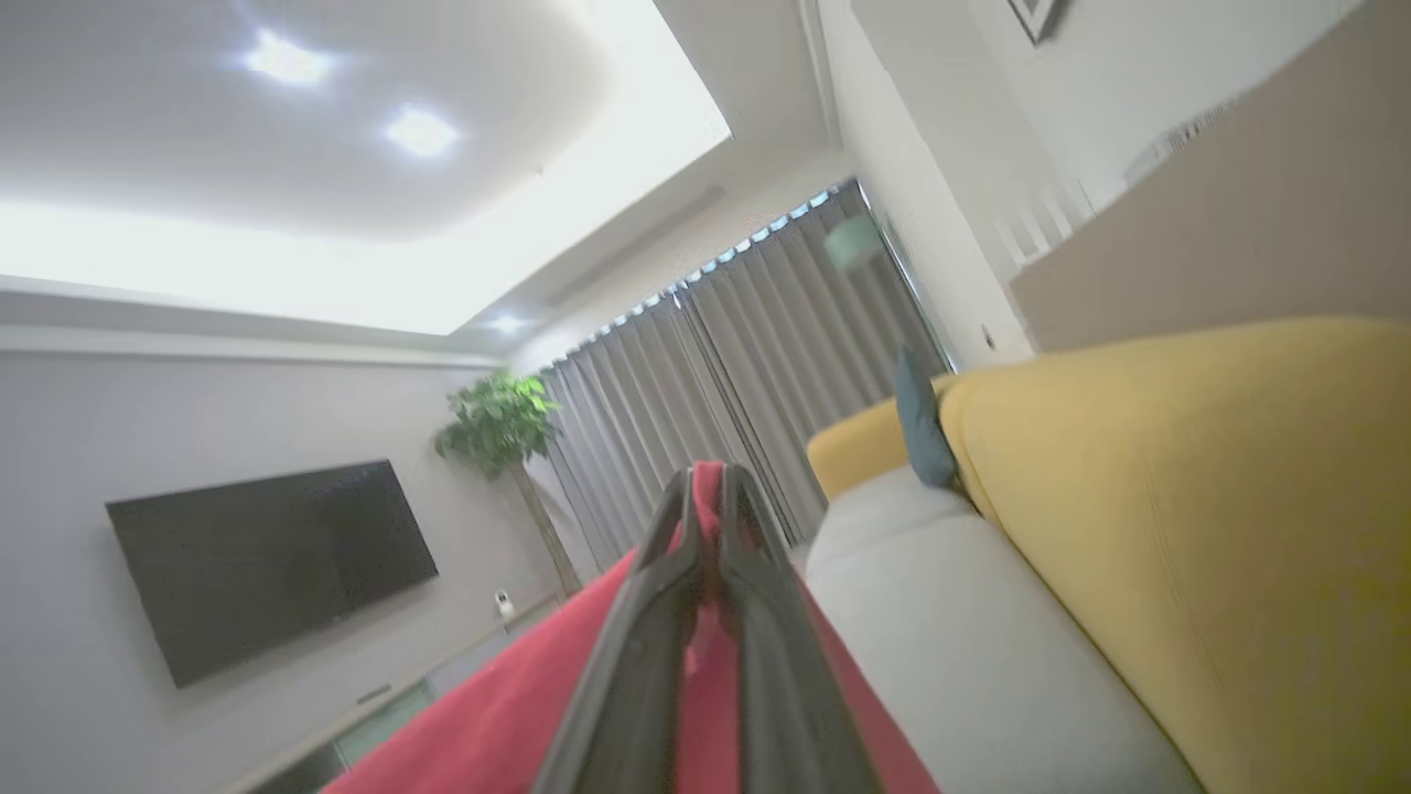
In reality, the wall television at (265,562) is 0.72 m wide.
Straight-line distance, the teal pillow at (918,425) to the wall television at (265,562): 2.68 m.
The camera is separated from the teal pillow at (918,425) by 1.80 m.
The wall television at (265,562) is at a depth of 2.26 m.
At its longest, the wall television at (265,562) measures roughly 1.21 m.
